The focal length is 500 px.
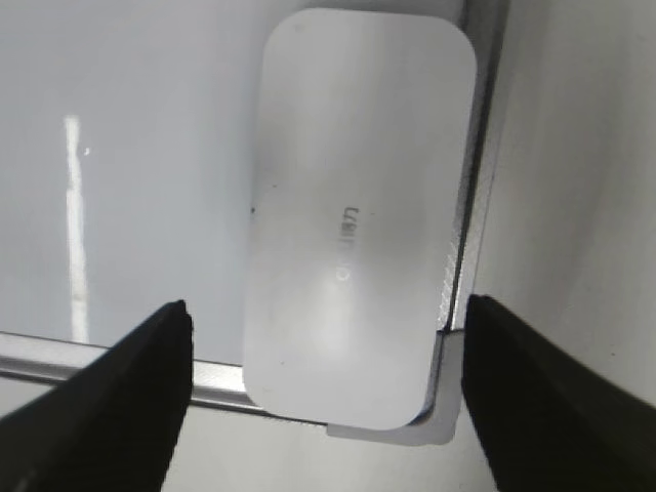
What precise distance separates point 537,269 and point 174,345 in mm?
136

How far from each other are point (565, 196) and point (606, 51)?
0.162 ft

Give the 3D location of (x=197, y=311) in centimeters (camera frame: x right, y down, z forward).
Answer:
(-5.3, 3.3, 20.0)

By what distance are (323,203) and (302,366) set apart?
5.9 centimetres

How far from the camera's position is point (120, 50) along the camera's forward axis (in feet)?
0.606

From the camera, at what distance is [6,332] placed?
213 mm

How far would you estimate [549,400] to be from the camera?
80 mm

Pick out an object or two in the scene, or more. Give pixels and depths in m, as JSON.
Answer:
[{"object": "grey corner cap", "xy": [442, 420], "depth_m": 0.189}, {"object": "eraser", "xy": [360, 215], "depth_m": 0.164}]

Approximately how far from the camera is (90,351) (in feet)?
0.685

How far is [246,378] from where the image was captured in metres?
0.181

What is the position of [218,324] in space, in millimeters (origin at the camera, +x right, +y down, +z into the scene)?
(-44, 39, 200)

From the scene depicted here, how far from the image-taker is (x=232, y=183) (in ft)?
0.617

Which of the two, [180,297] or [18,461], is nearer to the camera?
[18,461]

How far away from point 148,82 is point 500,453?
0.164m

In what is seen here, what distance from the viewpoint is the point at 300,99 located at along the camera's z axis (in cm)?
16.4

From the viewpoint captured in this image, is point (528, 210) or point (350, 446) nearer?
point (528, 210)

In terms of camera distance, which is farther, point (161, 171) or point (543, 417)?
point (161, 171)

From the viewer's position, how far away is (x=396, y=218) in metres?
0.163
